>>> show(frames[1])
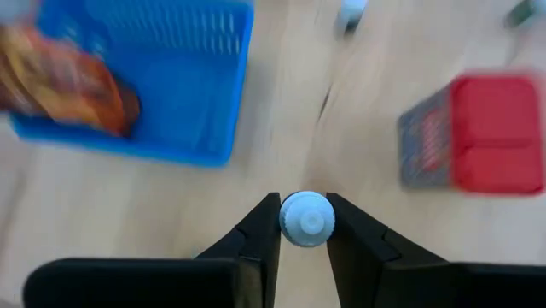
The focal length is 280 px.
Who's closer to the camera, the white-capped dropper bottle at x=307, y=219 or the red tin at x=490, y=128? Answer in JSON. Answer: {"estimate": "white-capped dropper bottle"}
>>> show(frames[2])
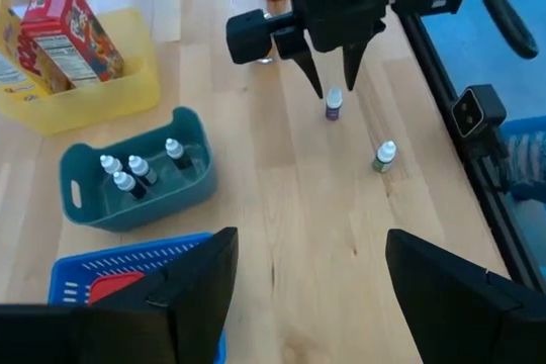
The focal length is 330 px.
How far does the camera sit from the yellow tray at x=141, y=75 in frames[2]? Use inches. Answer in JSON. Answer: {"estimate_in": 15.3}
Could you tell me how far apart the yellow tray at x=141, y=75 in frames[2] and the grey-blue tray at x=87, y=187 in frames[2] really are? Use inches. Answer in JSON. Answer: {"estimate_in": 5.7}
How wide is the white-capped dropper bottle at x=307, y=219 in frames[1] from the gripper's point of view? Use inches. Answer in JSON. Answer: {"estimate_in": 0.7}
